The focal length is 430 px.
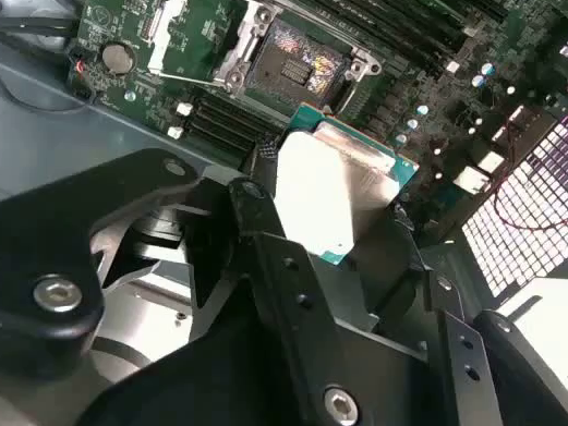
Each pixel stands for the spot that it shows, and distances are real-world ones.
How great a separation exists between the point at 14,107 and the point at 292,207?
0.237 metres

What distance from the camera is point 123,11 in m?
0.288

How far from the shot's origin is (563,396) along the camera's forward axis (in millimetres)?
89

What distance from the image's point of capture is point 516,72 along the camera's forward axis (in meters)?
0.295

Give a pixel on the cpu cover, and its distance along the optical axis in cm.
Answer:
(159, 23), 24.5 cm

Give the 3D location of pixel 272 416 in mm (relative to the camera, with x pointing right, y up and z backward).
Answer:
(-2, -31, -65)

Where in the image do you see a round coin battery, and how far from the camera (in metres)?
(117,58), 0.300 metres

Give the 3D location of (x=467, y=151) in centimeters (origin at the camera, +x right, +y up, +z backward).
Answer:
(13.9, 4.6, -32.4)

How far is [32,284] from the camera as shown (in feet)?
0.202

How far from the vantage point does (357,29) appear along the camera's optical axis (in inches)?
11.23

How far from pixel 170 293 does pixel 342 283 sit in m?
0.131

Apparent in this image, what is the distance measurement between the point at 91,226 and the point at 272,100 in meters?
0.255

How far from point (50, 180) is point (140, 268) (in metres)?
0.173

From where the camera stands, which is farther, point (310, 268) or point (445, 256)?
point (445, 256)

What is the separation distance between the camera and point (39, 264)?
0.214ft

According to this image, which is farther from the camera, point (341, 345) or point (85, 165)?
point (85, 165)

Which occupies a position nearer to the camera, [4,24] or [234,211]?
[234,211]

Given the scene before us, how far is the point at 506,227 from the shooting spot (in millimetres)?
284

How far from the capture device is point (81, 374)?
0.062 metres
